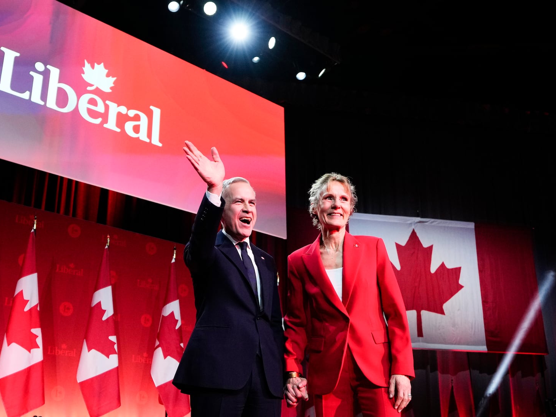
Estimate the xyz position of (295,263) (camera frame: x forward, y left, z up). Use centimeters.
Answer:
(223, -7, -23)

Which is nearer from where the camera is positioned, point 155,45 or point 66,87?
point 66,87

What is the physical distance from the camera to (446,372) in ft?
18.1

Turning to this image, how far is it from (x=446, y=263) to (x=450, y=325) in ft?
2.12

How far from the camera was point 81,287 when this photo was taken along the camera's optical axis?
4.22 m

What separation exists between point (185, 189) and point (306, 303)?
157cm

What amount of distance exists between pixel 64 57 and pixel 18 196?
48.2 inches

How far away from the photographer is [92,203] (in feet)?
13.9

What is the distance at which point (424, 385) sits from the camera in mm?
5426

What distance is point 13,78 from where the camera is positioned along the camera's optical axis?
2.85m

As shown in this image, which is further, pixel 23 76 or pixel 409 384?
pixel 23 76

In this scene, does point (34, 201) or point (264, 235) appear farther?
point (264, 235)

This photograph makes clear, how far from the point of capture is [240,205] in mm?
2025

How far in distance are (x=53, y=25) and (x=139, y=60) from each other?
1.93 feet

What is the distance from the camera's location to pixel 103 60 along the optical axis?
3295mm

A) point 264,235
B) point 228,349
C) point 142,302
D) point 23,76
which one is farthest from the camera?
point 264,235

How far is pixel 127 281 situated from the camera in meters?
4.51

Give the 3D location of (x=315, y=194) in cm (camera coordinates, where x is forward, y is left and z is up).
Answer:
(236, -17, 6)

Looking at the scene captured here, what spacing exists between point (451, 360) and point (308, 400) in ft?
5.30

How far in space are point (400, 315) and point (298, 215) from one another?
130 inches

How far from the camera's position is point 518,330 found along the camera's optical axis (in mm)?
5418

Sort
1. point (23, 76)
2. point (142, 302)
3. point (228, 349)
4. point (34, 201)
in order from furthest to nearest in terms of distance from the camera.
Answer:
point (142, 302) → point (34, 201) → point (23, 76) → point (228, 349)

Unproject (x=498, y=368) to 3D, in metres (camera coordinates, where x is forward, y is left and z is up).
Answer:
(5.67, -2.36, -1.71)
